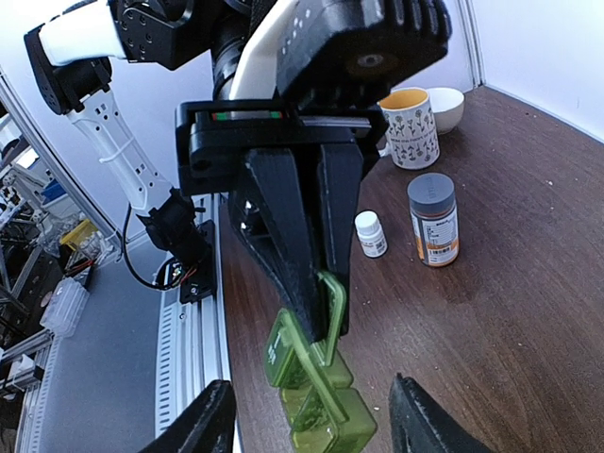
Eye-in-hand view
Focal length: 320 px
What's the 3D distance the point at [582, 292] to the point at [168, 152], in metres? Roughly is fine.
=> 0.75 m
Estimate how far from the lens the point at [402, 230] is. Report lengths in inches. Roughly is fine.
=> 17 in
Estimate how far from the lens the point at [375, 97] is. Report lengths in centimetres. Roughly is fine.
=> 10 cm
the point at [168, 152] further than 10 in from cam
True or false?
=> true
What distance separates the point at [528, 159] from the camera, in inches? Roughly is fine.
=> 17 in
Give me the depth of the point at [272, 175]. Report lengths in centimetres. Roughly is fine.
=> 12 cm
